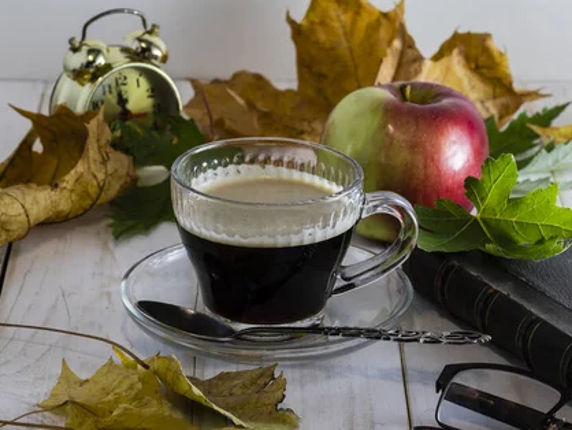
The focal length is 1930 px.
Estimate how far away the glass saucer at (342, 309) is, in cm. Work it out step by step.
Opposite edges: (119, 289), (401, 320)
Physical size across the line of sight ≈ 11.3 cm
Size in pixels = √((401 - 119)² + (320 - 289)²) = 284 px
Depth = focal length × physical size / size in pixels = 1930 × 11.3 / 284 = 76.8 cm
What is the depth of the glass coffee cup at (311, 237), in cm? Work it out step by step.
Opposite edges: (175, 221), (418, 221)
Physical size across the line of sight ≈ 9.4 cm
Size in pixels = 418 - 175 = 243 px
Depth = focal length × physical size / size in pixels = 1930 × 9.4 / 243 = 74.7 cm
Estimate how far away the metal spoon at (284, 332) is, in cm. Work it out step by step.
Opposite edges: (139, 310), (484, 341)
Physical size across the line of sight ≈ 13.2 cm
Size in pixels = √((484 - 139)² + (341 - 310)²) = 346 px
Depth = focal length × physical size / size in pixels = 1930 × 13.2 / 346 = 73.6 cm
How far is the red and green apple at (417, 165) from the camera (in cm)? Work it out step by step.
Opposite edges: (322, 142), (488, 142)
Physical size across the line of sight ≈ 7.3 cm
Size in pixels = 488 - 322 = 166 px
Depth = focal length × physical size / size in pixels = 1930 × 7.3 / 166 = 84.9 cm
